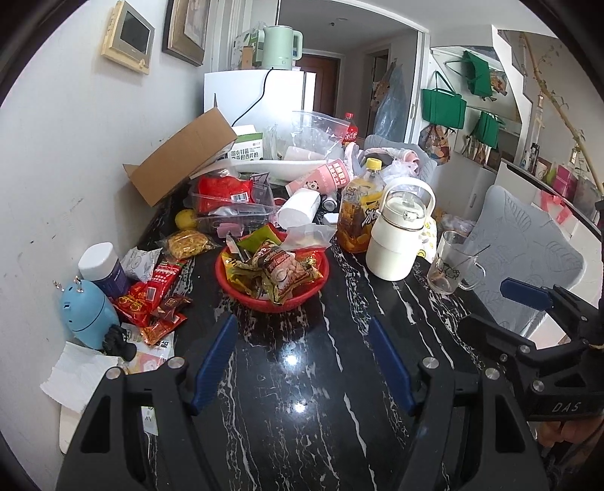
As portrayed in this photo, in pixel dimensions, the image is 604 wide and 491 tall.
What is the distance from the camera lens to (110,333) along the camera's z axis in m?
0.230

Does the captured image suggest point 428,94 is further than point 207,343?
Yes

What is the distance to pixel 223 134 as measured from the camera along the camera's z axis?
40.5 cm

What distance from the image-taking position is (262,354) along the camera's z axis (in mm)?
296

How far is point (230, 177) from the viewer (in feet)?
1.786

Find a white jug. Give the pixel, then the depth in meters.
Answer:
(400, 238), 0.366 meters

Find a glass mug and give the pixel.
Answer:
(451,264)

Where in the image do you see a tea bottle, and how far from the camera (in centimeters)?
[357, 215], 43.5 centimeters

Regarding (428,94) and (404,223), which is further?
(428,94)

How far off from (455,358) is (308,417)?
25.1cm

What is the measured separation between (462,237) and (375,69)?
310.1 cm

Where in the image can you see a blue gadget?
[87,314]

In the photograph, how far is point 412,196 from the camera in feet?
1.185

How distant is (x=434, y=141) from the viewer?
1641 millimetres

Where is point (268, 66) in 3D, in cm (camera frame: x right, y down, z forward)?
(-14.3, -85.1, 77.8)

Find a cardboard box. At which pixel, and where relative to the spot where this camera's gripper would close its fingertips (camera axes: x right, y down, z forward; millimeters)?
[181,162], offset (-236, -219, 261)

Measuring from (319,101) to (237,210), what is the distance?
12.021ft

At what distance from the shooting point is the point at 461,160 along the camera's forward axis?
1.768 metres

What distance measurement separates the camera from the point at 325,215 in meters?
0.571

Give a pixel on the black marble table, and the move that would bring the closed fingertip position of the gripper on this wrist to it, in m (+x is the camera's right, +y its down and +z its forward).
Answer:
[302,416], offset (0.002, 0.157, 0.099)

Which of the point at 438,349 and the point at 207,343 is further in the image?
the point at 438,349

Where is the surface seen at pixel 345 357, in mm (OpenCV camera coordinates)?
(64, 143, 300)

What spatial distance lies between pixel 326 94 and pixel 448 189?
8.375ft
